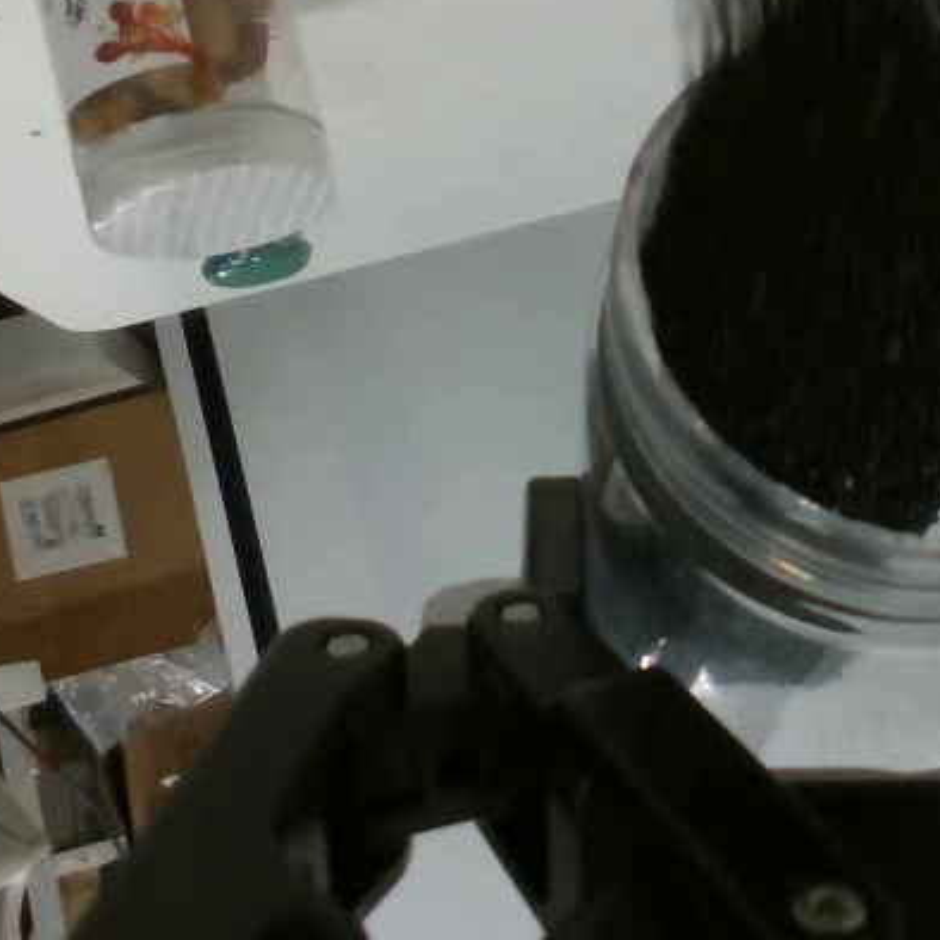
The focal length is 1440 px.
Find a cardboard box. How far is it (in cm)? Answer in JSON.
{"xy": [79, 571], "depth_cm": 139.3}
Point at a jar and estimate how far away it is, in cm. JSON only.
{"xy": [170, 32], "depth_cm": 35.9}
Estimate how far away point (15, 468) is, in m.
1.40
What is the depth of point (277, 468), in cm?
106.5
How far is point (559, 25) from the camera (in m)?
0.61
